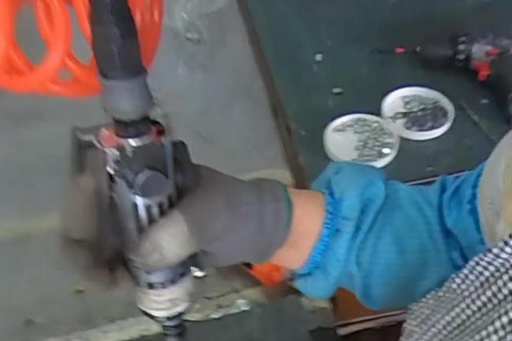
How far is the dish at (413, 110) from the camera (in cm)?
80.8
